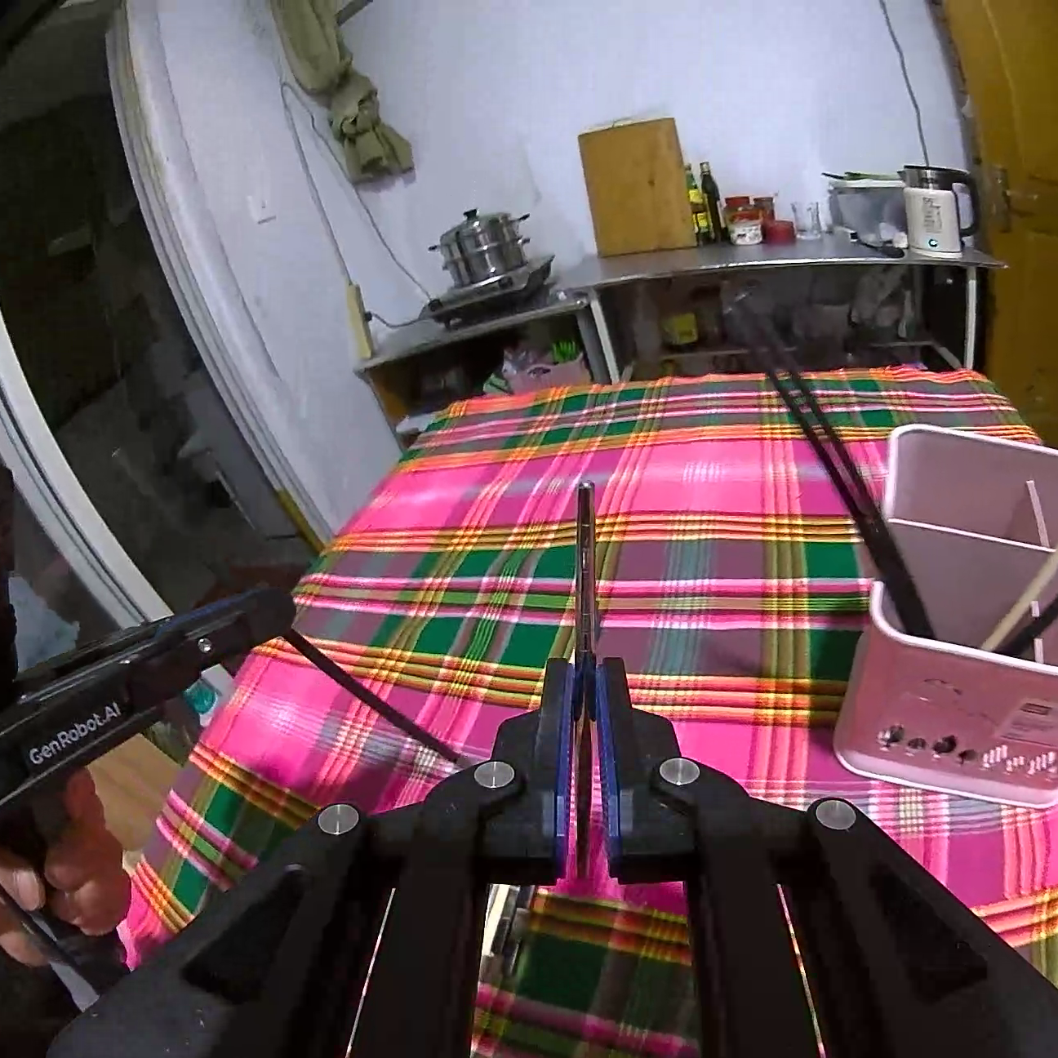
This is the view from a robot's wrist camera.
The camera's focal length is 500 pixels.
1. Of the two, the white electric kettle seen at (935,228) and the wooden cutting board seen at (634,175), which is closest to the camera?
The white electric kettle is nearer.
